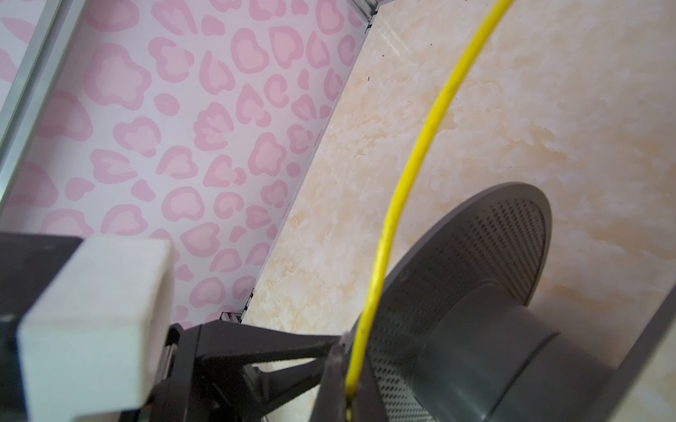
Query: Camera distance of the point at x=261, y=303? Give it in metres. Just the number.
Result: 0.538
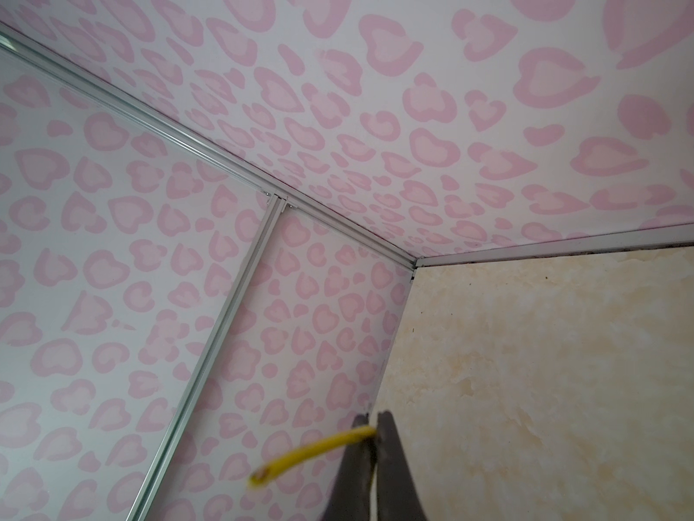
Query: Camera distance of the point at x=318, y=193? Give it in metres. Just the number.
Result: 0.696
